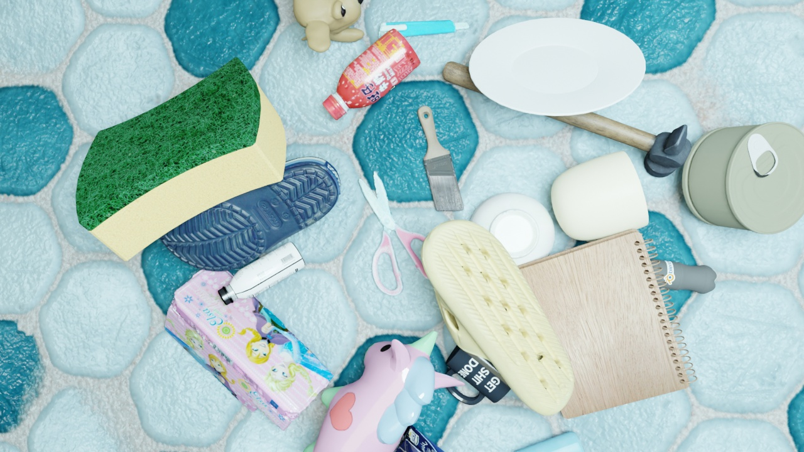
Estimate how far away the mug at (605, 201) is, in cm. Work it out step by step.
Opposite edges: (553, 212), (642, 187)
Physical size ~ 11.5 cm
Size in pixels = sqrt((642 - 553)**2 + (212 - 187)**2) = 92 px
Focal length ~ 580 px
Depth = focal length * physical size / size in pixels = 580 * 11.5 / 92 = 72.5 cm
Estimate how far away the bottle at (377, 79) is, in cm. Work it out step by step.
Opposite edges: (328, 112), (408, 42)
Physical size ~ 14.2 cm
Size in pixels = sqrt((408 - 328)**2 + (112 - 42)**2) = 106 px
Depth = focal length * physical size / size in pixels = 580 * 14.2 / 106 = 77.7 cm
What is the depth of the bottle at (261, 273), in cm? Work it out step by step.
Opposite edges: (221, 298), (300, 253)
Physical size ~ 12.1 cm
Size in pixels = sqrt((300 - 221)**2 + (298 - 253)**2) = 91 px
Depth = focal length * physical size / size in pixels = 580 * 12.1 / 91 = 77.1 cm
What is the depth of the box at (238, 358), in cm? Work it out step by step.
Opposite edges: (182, 285), (308, 405)
Physical size ~ 23.9 cm
Size in pixels = sqrt((308 - 182)**2 + (405 - 285)**2) = 174 px
Depth = focal length * physical size / size in pixels = 580 * 23.9 / 174 = 79.7 cm
